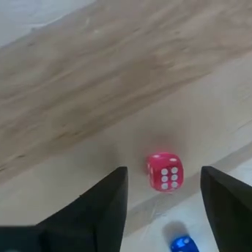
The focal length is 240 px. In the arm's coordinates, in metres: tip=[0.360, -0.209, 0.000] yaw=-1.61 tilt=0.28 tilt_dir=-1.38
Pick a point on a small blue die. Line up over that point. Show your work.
Small blue die: pixel (182, 249)
Spot straight below the gripper: (167, 175)
Error right in the image: about 0.011 m
Error up in the image: about -0.047 m
Image right, in the arm's axes = (cos(yaw), sin(yaw)) = (cos(-1.61), sin(-1.61)) = (-0.039, -0.999)
Image up, in the arm's axes = (-sin(yaw), cos(yaw)) = (0.999, -0.039)
Move = error right * image right + error up * image up = 0.011 * (-0.039, -0.999) + (-0.047) * (0.999, -0.039) = (-0.047, -0.009) m
Goal = tip + move = (0.360, -0.209) + (-0.047, -0.009) = (0.313, -0.218) m
Distance to move = sqrt((-0.047)^2 + (-0.009)^2) = 0.048 m
Lined up to begin with (within 0.02 m)? 0.048 >= 0.02, so no
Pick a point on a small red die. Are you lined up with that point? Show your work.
Small red die: pixel (165, 172)
Spot straight below the gripper: (167, 175)
Error right in the image: about -0.002 m
Error up in the image: about 0.004 m
Image right, in the arm's axes = (cos(yaw), sin(yaw)) = (cos(-1.61), sin(-1.61)) = (-0.039, -0.999)
Image up, in the arm's axes = (-sin(yaw), cos(yaw)) = (0.999, -0.039)
Move = error right * image right + error up * image up = -0.002 * (-0.039, -0.999) + 0.004 * (0.999, -0.039) = (0.004, 0.002) m
Goal = tip + move = (0.360, -0.209) + (0.004, 0.002) = (0.364, -0.207) m
Distance to move = sqrt(0.004^2 + 0.002^2) = 0.004 m
Lined up (within 0.02 m)? 0.004 < 0.02, so yes
